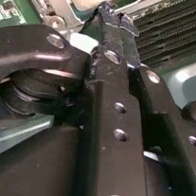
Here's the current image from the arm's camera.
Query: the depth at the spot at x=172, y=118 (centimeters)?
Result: The spot at x=172, y=118 sits about 10.0 centimeters away.
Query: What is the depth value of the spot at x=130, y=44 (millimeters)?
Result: It's roughly 141 millimeters from the lens.
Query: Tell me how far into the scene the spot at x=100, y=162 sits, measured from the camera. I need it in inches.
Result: Depth: 2.9 inches.
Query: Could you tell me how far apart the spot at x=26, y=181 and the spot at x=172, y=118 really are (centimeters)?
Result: Roughly 4.6 centimeters in a straight line.
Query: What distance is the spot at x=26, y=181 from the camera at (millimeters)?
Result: I'd say 69 millimeters.
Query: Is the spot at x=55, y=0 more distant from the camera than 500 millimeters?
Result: no
